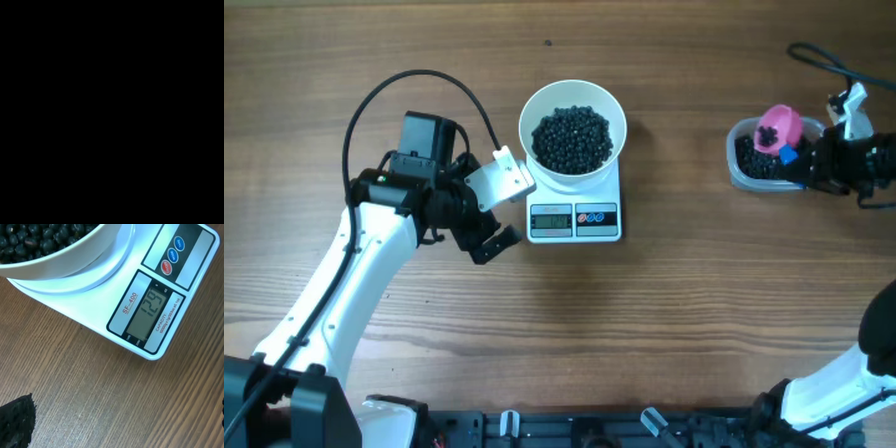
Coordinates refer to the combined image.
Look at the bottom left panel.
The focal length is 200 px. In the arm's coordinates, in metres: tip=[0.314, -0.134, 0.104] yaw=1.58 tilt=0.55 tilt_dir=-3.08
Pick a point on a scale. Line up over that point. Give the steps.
Scale: pixel (152, 312)
Where the gripper would land: (136, 379)
Gap right in the picture ≈ 0.016 m
Gap up in the picture ≈ 0.068 m
Picture right, in the arm's axes = (cos(yaw), sin(yaw)) = (cos(1.58), sin(1.58)) = (-0.009, 1.000)
Picture up, in the arm's axes = (-sin(yaw), cos(yaw)) = (-1.000, -0.009)
Move = gap right × picture right + gap up × picture up = 0.016 × (-0.009, 1.000) + 0.068 × (-1.000, -0.009) = (-0.068, 0.015) m
New position = tip + move = (0.314, -0.134) + (-0.068, 0.015) = (0.246, -0.119) m
Length of the move = √((-0.068)² + 0.015²) = 0.070 m
Already lined up (within 0.02 m)? 0.070 ≥ 0.02, so no
